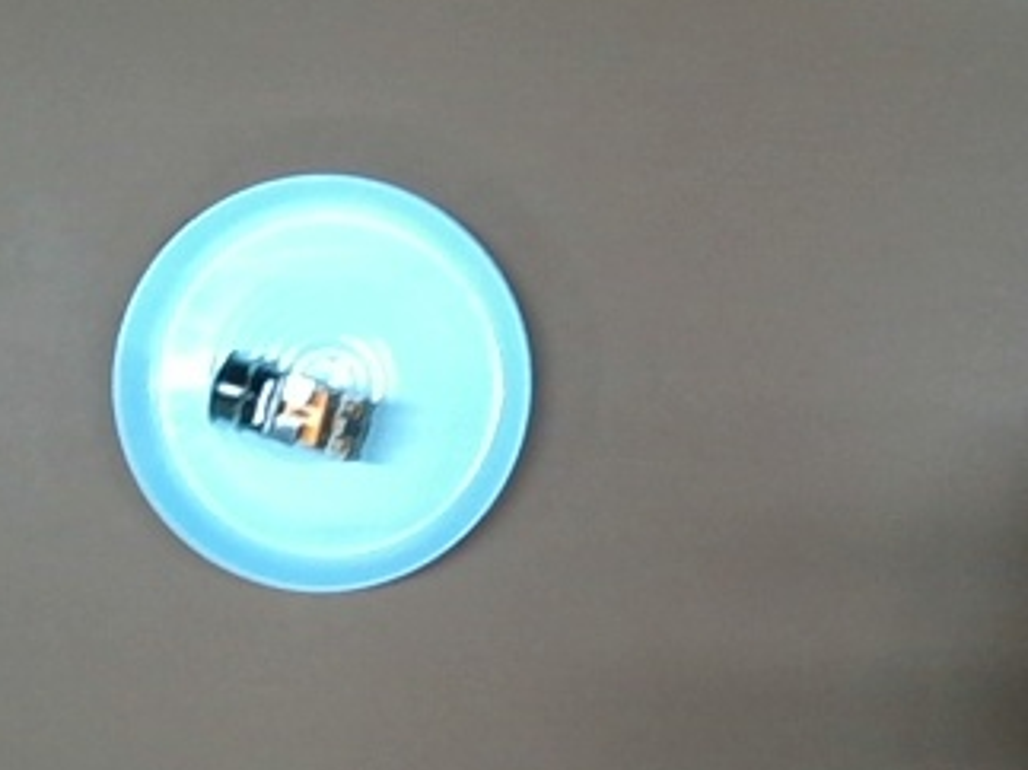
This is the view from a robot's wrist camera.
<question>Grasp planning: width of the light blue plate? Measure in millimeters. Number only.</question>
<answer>185</answer>
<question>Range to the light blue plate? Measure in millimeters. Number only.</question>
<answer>564</answer>
